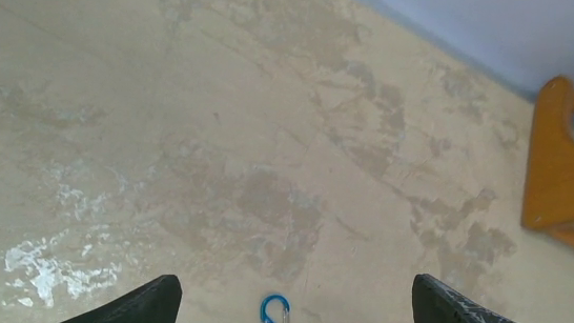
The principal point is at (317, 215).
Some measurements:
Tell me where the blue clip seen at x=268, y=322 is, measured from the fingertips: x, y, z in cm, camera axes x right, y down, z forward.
(-2.9, 5.6, 16.0)
